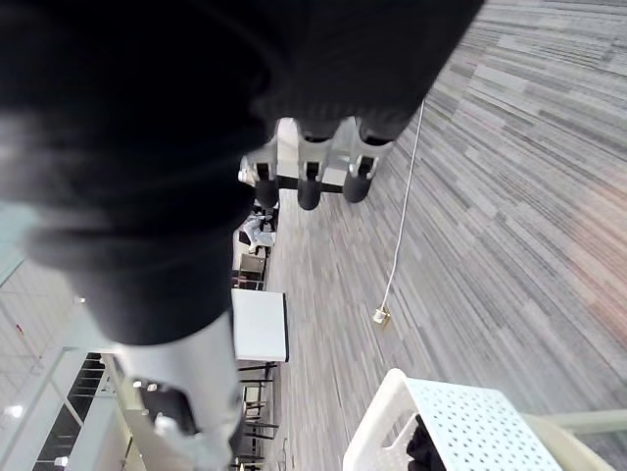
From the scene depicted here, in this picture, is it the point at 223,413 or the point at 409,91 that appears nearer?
the point at 409,91

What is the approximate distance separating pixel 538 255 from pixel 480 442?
2.184 ft

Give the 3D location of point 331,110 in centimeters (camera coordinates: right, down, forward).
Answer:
(0.7, -3.4, 7.4)

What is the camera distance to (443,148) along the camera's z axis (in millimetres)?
1253

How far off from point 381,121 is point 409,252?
1.449 m

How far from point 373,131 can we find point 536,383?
0.926 metres

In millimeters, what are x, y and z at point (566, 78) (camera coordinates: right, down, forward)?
(663, -427, 741)

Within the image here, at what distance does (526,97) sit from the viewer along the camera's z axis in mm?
856

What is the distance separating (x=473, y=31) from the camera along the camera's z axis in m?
1.123

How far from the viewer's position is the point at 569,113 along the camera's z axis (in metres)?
0.726

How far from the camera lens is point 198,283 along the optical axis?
0.249ft

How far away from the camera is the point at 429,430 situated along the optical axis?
0.302 meters

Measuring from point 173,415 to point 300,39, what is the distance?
0.340ft

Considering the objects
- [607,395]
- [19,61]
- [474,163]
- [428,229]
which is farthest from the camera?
[428,229]

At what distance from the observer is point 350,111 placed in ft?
0.252

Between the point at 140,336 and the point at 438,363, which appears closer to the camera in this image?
the point at 140,336

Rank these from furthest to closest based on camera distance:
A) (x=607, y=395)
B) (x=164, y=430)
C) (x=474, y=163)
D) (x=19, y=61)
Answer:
1. (x=474, y=163)
2. (x=607, y=395)
3. (x=164, y=430)
4. (x=19, y=61)

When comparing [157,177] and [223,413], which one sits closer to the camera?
[157,177]

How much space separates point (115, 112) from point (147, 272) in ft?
0.120

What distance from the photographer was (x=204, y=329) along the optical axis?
8.9 centimetres

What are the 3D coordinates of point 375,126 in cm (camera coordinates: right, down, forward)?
(2.2, -3.8, 9.4)

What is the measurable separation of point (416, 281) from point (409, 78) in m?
1.385

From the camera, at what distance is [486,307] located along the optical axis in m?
0.925
